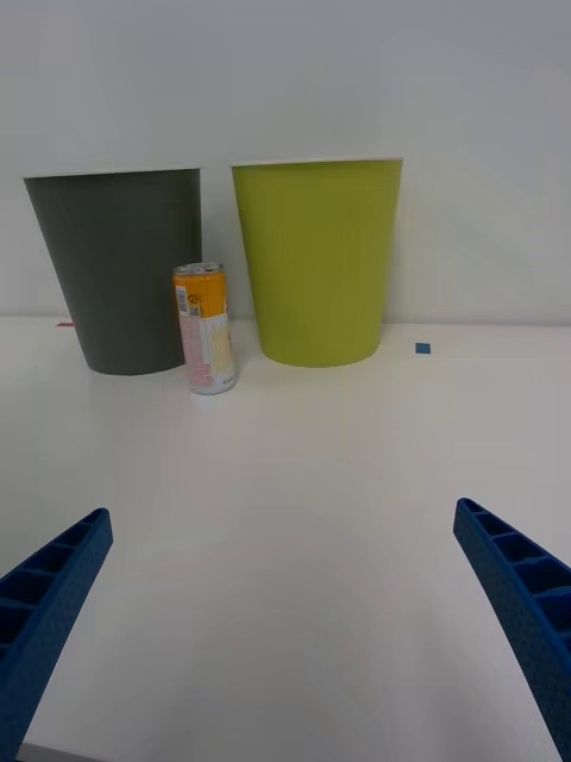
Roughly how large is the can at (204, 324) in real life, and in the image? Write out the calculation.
Real size ≈ 13.9 cm
Opposite edges: (197, 264), (213, 394)
Size in pixels = sqrt((213 - 197)^2 + (394 - 264)^2) = 131 px
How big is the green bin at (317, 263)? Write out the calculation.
Real size ≈ 23.1 cm
Opposite edges: (316, 161), (326, 367)
Size in pixels = sqrt((326 - 316)^2 + (367 - 161)^2) = 206 px
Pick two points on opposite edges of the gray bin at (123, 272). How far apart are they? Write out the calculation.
Real size ≈ 23.0 cm
Opposite edges: (111, 174), (122, 375)
Size in pixels = sqrt((122 - 111)^2 + (375 - 174)^2) = 201 px
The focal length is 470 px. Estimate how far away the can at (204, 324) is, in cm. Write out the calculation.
Depth = focal length * real size / size in pixels = 470 * 13.9 / 131 = 49.9 cm
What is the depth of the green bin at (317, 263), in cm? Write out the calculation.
Depth = focal length * real size / size in pixels = 470 * 23.1 / 206 = 52.7 cm
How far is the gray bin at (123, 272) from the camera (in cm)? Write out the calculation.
Depth = focal length * real size / size in pixels = 470 * 23.0 / 201 = 53.8 cm
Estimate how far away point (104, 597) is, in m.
0.27
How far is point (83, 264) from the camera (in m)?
0.50
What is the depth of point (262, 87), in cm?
60.3
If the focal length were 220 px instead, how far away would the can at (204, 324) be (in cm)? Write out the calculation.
Depth = focal length * real size / size in pixels = 220 * 13.9 / 131 = 23.3 cm
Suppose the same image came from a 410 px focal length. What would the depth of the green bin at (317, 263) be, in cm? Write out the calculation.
Depth = focal length * real size / size in pixels = 410 * 23.1 / 206 = 46.0 cm
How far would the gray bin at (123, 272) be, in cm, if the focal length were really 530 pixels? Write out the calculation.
Depth = focal length * real size / size in pixels = 530 * 23.0 / 201 = 60.6 cm
